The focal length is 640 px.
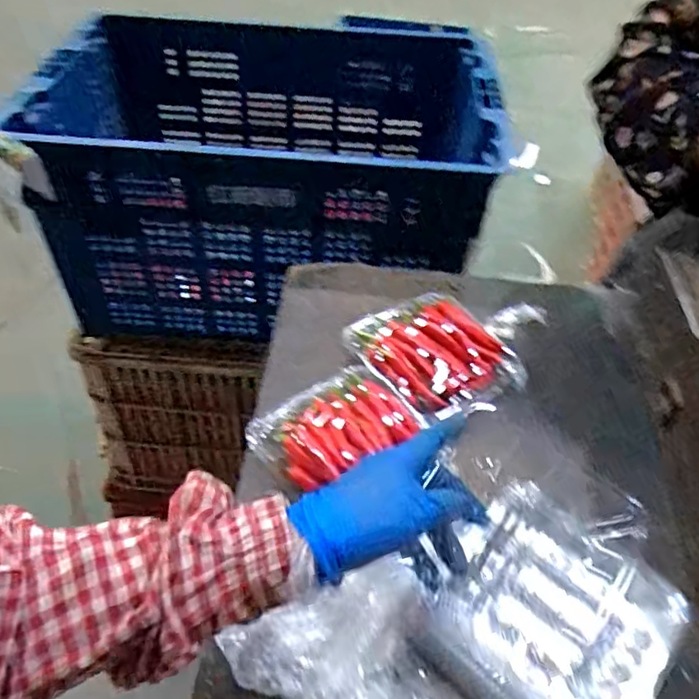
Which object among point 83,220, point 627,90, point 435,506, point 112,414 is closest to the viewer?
point 435,506

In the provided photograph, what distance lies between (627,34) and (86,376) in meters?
0.821

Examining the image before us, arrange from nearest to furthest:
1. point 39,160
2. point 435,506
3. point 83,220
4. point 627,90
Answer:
point 435,506
point 627,90
point 39,160
point 83,220

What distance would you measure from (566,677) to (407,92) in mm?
934

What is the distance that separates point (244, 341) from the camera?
0.940 meters

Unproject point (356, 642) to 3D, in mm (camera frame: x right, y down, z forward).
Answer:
(4, 191, 414)

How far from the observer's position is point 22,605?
0.288 metres

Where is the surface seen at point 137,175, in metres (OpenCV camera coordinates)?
(-0.244, -0.200, 0.733)

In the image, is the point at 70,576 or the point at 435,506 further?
the point at 435,506

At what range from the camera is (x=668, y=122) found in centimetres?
58.4

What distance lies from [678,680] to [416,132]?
920 millimetres

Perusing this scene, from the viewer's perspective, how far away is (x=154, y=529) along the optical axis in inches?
12.81

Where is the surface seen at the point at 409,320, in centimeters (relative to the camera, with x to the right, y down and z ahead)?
(6.0, -2.9, 64.2)

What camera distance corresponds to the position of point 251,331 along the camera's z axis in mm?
931

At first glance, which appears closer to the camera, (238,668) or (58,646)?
(58,646)

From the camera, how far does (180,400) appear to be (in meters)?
0.967

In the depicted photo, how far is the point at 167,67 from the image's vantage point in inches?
42.41

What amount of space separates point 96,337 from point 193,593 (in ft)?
2.301

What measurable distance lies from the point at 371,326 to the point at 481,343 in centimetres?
10.9

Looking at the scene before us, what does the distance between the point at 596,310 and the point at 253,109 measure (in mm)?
729

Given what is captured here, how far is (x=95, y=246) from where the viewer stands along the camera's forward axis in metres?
0.827

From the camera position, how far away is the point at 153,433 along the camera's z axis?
3.381ft
